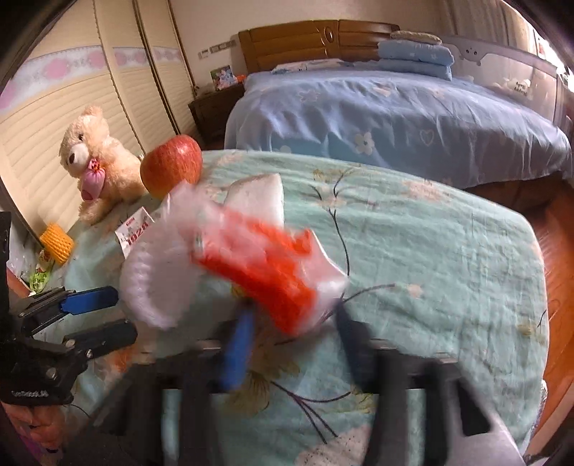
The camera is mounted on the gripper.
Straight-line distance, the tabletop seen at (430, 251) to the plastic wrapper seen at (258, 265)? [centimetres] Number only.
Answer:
12.3
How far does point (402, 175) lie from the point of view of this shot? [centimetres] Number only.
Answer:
20.4
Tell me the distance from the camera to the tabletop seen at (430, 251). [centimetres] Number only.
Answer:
14.0
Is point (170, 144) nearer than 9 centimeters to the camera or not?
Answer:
No.
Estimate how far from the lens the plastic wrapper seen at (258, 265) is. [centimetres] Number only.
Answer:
10.2
